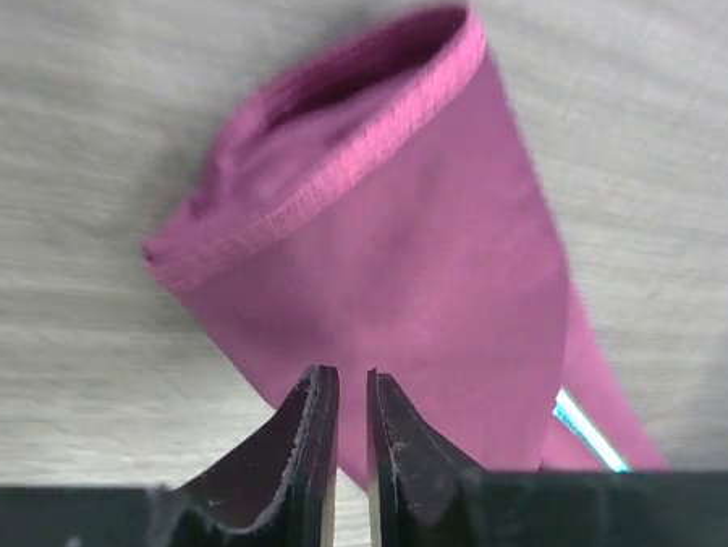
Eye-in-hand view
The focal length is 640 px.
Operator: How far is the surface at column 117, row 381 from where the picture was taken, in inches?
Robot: 6.0 inches.
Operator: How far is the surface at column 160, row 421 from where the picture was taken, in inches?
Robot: 6.3 inches.
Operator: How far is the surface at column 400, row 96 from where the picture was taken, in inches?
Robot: 5.9 inches.
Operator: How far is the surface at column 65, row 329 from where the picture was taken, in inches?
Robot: 5.7 inches.
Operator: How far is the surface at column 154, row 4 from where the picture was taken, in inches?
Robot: 5.4 inches.
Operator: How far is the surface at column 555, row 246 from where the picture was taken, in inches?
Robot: 7.6 inches.
